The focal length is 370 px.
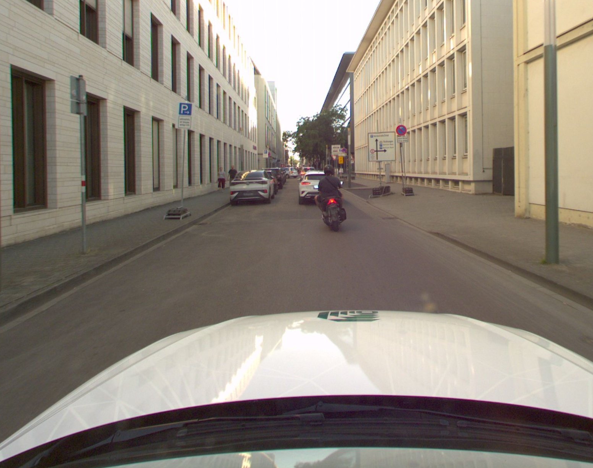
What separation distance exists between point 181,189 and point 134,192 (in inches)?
188

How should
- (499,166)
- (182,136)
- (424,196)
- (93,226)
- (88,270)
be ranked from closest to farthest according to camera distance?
(88,270) < (93,226) < (499,166) < (424,196) < (182,136)

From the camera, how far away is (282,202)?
18091 mm

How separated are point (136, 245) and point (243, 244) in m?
2.17

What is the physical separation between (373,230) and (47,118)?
8.30 metres

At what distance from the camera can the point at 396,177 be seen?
30391 mm

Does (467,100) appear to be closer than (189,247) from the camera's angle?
No

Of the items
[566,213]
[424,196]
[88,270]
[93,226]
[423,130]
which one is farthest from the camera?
[423,130]

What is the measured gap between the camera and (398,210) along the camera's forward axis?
13428 millimetres

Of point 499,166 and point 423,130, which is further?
point 423,130

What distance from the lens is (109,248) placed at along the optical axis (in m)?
8.05

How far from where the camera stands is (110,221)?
1213 centimetres

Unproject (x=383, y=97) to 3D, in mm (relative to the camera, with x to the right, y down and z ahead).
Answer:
(8383, -12799, 32924)

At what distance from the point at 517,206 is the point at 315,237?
5684 millimetres

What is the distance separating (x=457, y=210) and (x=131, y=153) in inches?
465

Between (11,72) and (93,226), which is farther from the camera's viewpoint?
(93,226)

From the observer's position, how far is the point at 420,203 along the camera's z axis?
1488 cm

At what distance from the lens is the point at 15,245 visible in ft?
27.5

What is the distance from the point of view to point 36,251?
7931 millimetres

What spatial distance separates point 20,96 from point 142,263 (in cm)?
492

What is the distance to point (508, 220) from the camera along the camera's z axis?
9069 millimetres

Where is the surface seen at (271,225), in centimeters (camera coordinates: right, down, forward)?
(-63, -28, 1081)

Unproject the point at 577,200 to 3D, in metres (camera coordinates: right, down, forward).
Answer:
(6.20, -0.68, 7.42)
